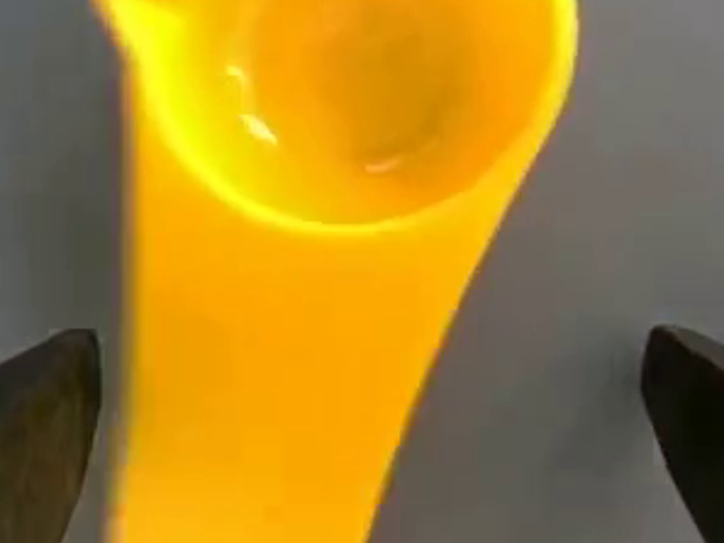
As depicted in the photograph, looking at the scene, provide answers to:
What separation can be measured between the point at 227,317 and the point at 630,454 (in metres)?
0.060

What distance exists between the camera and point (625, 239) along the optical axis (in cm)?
11.3

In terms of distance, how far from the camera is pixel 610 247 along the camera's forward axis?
0.114 metres

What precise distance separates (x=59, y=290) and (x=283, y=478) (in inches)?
1.79

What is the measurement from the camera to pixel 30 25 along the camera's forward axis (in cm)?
11.8

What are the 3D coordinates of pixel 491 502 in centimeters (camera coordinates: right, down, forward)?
(1.8, 3.3, 11.6)

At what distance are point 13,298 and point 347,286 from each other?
5.6 cm

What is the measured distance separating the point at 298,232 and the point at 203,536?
0.144ft

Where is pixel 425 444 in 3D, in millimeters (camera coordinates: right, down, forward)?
(9, 25, 117)

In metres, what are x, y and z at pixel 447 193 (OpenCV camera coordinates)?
(0.011, -0.010, 0.101)

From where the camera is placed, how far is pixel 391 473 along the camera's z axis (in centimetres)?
11.7

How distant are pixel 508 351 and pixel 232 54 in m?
0.056

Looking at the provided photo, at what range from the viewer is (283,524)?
107 millimetres

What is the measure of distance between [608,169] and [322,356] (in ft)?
0.159

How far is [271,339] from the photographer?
9.9cm

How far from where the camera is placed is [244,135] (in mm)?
105

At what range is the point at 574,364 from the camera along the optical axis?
4.51 inches

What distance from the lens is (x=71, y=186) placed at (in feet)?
0.389
